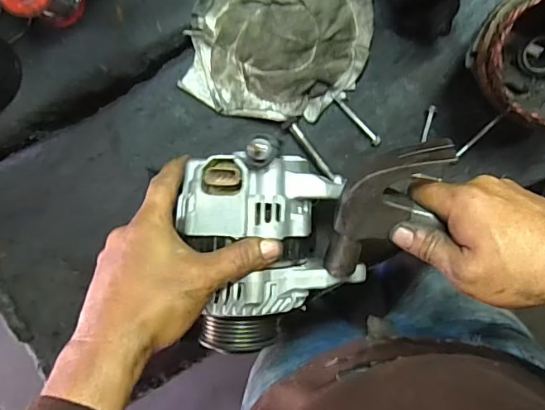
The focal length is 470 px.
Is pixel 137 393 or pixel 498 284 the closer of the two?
pixel 498 284

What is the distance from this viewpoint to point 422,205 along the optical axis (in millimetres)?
345

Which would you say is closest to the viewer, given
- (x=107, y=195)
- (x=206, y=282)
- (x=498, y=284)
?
(x=498, y=284)

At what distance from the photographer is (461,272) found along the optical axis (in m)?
0.31

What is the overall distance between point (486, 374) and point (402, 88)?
0.26m

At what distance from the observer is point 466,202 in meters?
0.32

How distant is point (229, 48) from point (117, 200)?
0.19m

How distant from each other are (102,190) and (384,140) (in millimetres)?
290

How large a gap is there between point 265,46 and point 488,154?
0.23 metres

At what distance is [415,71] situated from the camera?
1.414 feet

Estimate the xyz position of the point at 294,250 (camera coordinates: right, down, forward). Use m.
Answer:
(0.019, 0.036, 0.393)

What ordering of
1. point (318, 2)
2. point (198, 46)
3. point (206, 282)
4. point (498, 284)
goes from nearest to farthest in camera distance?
1. point (498, 284)
2. point (206, 282)
3. point (318, 2)
4. point (198, 46)

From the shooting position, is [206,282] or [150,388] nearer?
[206,282]

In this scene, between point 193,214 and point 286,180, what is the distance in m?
0.08

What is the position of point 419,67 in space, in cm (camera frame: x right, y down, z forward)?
(14.1, -13.2, 42.9)

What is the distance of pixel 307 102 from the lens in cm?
44.9

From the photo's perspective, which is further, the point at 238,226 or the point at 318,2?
the point at 318,2

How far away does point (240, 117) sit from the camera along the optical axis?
46.3 centimetres

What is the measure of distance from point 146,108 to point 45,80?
10.4 cm

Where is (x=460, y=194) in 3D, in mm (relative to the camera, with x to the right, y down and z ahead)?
(132, -8, 321)

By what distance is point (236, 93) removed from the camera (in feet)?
1.49

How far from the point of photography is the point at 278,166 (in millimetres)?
376

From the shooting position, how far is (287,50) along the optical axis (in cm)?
42.2
